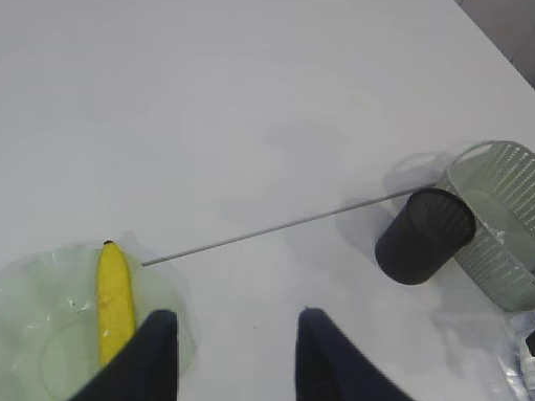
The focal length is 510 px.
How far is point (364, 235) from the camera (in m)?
0.697
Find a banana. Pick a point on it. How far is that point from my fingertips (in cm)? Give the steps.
Where the fingertips would meet: at (238, 346), depth ≈ 12.0 cm
Banana: at (113, 301), depth ≈ 54.3 cm
Forward = object depth - fingertip depth = 54.3 - 12.0 = 42.3 cm
Right of the fingertips ≈ -12.4 cm
Down from the fingertips ≈ 6.3 cm
Total distance = √(forward² + right² + down²) = √(42.3² + (-12.4)² + 6.3²) = 44.5 cm
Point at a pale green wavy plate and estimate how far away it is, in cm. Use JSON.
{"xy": [8, 364], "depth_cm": 52.3}
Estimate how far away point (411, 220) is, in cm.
59.1
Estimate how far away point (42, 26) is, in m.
0.837
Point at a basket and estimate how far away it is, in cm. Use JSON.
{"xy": [511, 229], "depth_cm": 73.6}
